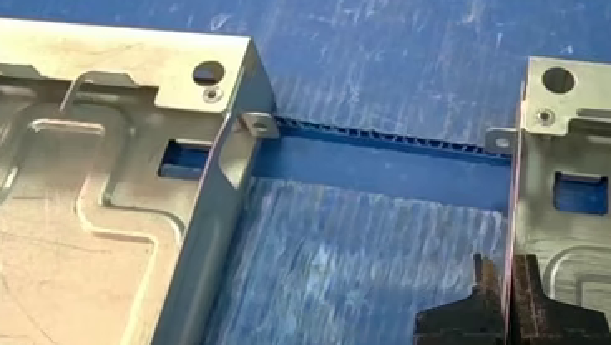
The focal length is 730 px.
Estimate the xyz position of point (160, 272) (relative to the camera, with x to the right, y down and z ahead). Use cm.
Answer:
(-3.1, 2.2, 16.5)

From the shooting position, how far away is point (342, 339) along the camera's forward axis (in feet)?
0.500

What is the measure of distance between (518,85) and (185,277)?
0.092 metres

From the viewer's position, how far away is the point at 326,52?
19.2 centimetres

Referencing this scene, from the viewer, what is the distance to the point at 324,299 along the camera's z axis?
158 millimetres

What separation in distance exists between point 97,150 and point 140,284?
0.037 metres

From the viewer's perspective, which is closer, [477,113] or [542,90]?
[542,90]

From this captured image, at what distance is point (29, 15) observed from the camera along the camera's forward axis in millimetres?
213

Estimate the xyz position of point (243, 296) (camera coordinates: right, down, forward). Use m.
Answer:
(-0.013, 0.027, 0.161)

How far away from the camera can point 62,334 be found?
0.161 metres

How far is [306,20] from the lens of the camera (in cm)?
19.9

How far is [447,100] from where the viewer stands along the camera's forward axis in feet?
0.585

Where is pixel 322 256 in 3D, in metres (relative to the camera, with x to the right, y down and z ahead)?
(0.004, 0.019, 0.163)

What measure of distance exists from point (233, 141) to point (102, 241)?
0.037 metres

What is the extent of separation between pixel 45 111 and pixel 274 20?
0.196ft

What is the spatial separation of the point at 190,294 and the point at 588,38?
117 mm

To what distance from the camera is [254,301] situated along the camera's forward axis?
0.160 m

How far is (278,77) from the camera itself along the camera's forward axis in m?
0.190

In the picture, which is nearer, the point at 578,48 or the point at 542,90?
the point at 542,90

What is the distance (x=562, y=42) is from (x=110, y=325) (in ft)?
0.417
